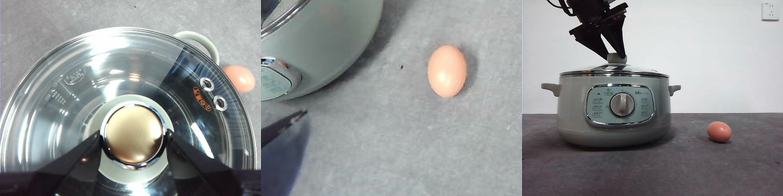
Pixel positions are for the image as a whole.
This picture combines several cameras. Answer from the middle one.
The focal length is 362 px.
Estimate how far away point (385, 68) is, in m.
0.438
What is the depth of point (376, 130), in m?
0.405
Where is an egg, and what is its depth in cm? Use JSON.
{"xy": [447, 71], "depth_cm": 37.9}
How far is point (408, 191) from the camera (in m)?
0.367
